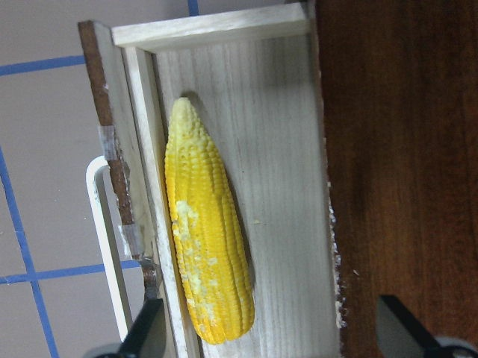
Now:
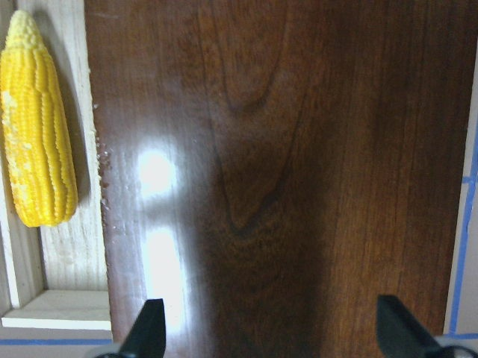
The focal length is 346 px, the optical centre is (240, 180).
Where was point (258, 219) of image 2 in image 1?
out of view
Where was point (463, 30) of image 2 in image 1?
out of view
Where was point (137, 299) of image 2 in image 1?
out of view
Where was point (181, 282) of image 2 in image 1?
out of view
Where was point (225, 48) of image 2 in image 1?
out of view
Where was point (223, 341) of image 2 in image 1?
out of view
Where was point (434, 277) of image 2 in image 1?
out of view
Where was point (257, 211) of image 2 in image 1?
out of view
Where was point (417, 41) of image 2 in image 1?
out of view
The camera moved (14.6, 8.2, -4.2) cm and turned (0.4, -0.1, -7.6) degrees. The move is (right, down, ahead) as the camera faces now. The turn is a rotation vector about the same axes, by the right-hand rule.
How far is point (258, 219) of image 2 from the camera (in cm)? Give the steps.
Match in image 1: out of view, so can't triangulate
Estimated depth ≈ 24.8 cm
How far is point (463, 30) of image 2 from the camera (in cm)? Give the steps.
Match in image 1: out of view, so can't triangulate
Estimated depth ≈ 22.2 cm
